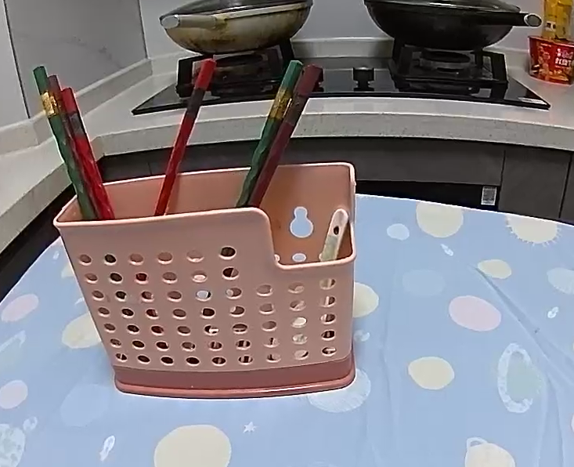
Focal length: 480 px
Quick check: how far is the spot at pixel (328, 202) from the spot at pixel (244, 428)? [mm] Looks like 161mm.
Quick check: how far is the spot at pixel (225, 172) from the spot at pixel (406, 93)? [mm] Looks like 576mm.
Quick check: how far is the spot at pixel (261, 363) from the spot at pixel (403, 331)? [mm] Looks like 125mm.
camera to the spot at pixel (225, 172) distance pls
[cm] I'd say 31.8cm.
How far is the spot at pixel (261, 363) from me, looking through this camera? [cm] Depth: 31.8cm.
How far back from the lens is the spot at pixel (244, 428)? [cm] The camera is 30.4cm from the spot at pixel (244, 428).
